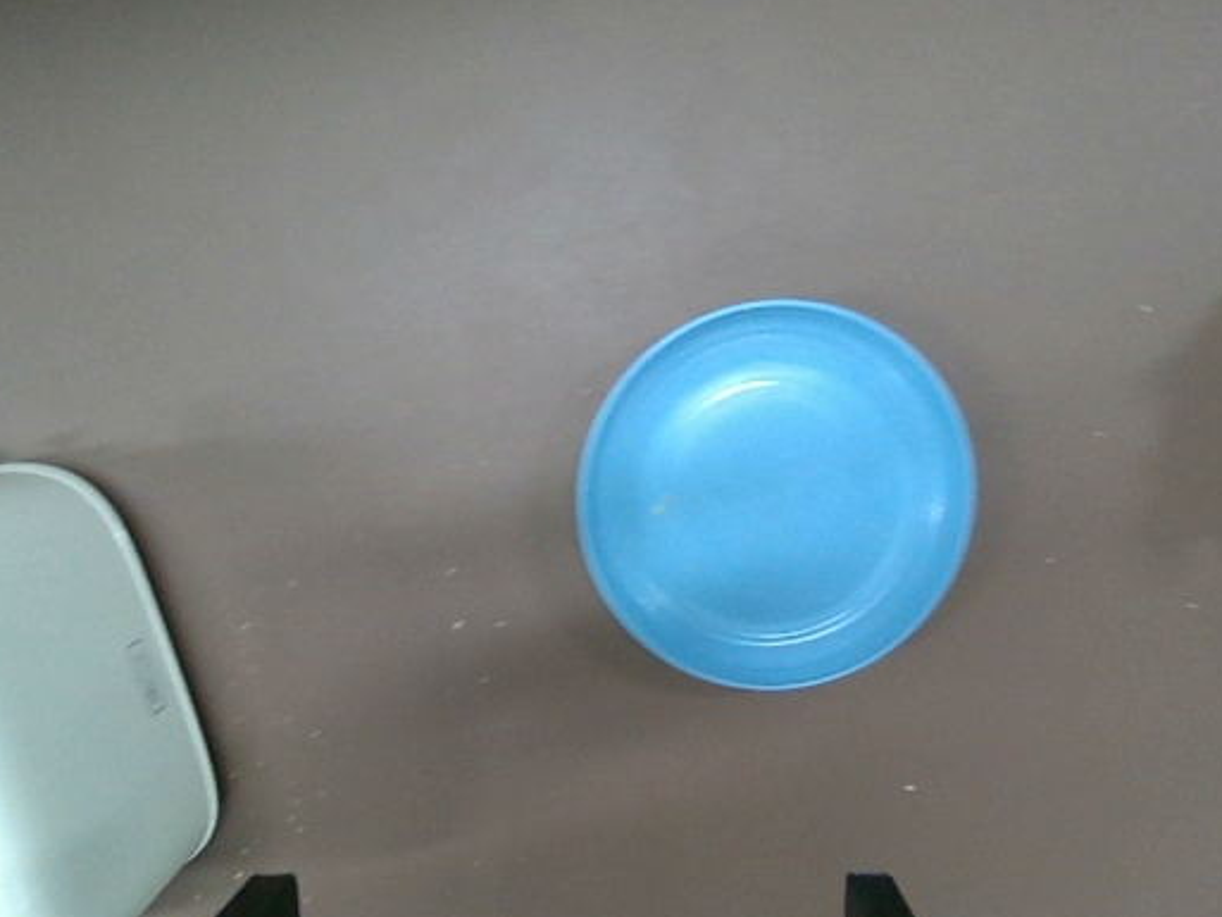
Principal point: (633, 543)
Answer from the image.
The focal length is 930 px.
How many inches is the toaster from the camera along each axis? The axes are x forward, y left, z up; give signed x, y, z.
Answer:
(14.4, 9.3, -3.9)
